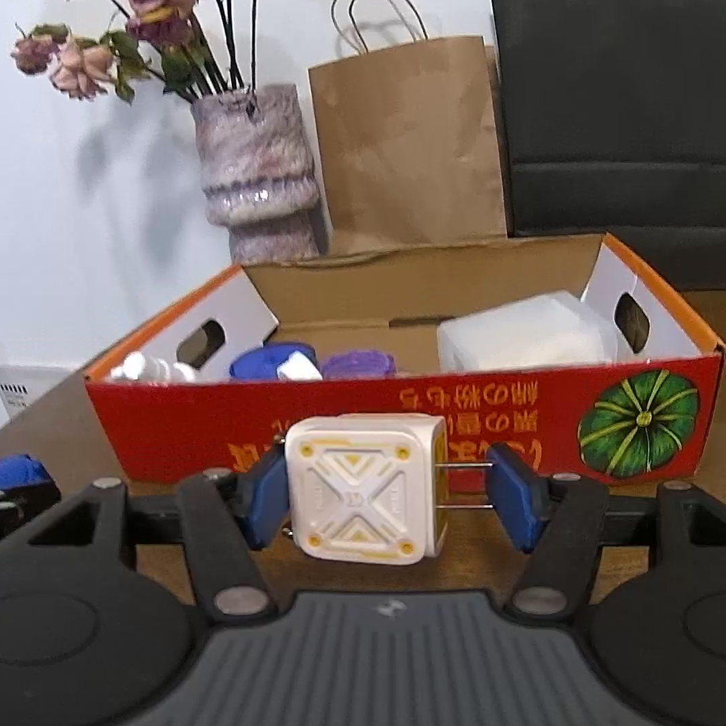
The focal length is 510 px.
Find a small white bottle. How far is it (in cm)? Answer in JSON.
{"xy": [145, 368], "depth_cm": 23.4}
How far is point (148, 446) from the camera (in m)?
0.254
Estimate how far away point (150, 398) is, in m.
0.235
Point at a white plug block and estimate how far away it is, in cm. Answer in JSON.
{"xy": [364, 498], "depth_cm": 12.2}
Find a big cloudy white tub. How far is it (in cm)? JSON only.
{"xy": [519, 333], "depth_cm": 25.8}
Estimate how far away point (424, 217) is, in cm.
52.0
